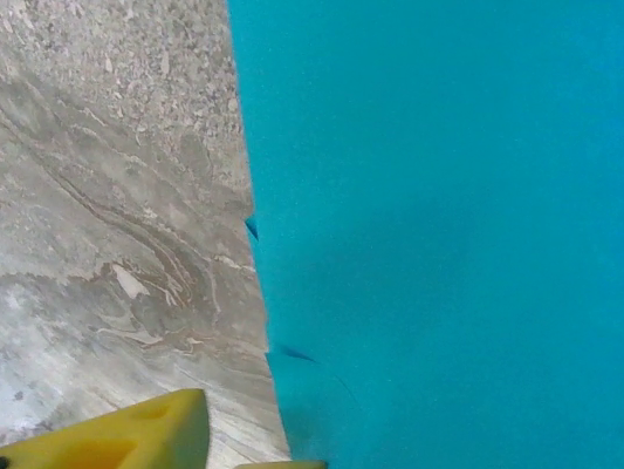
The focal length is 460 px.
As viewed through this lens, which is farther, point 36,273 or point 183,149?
point 36,273

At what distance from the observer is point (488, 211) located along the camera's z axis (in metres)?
0.077

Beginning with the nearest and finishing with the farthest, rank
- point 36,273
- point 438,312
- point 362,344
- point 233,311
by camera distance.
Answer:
point 438,312 < point 362,344 < point 233,311 < point 36,273

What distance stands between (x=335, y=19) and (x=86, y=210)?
14.1cm

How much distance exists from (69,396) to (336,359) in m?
0.433

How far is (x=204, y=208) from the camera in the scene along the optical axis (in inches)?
5.12

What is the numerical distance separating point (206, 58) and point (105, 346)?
0.225 m

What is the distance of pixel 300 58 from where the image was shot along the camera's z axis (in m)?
0.082

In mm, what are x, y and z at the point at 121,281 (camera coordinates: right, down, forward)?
(-83, 21, 198)

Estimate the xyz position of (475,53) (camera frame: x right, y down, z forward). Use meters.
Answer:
(0.023, -0.025, 0.064)

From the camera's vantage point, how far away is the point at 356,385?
0.433 ft

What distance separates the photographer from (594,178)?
0.065 meters

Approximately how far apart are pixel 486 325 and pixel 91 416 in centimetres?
45.8

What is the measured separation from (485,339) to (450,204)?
3.1 cm

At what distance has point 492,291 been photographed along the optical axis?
86mm

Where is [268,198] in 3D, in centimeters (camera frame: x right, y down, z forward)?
(-1.0, -0.8, 10.9)

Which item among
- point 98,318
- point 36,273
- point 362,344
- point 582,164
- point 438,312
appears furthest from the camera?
point 36,273

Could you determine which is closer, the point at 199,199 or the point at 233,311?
the point at 199,199

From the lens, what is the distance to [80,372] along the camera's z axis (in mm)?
356

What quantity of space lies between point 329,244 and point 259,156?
1.00 inches

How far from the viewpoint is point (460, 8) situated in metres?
0.063

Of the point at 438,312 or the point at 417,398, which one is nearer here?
the point at 438,312

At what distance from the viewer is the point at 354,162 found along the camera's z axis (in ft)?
0.288
